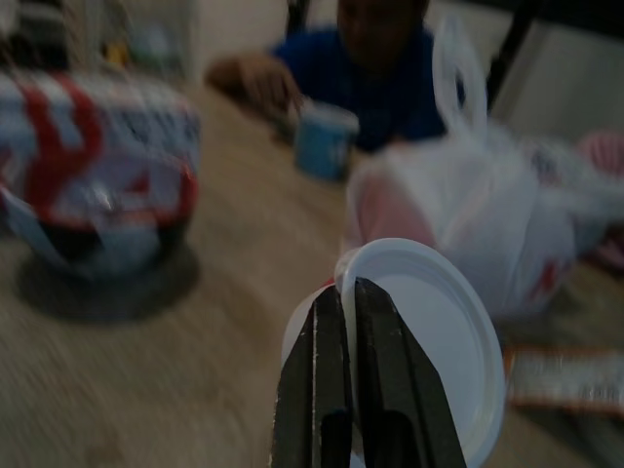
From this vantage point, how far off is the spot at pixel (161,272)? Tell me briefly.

The range from the camera to the spot at pixel (161,272) is 31.5 centimeters.

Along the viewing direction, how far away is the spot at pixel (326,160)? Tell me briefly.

From the lens, the spot at pixel (326,160) is about 53.8 centimeters away.

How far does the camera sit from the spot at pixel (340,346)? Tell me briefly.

The depth of the spot at pixel (340,346) is 7.8 centimeters.

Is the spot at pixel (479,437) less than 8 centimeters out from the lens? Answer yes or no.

No.

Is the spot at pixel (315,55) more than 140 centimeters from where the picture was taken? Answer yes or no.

No.

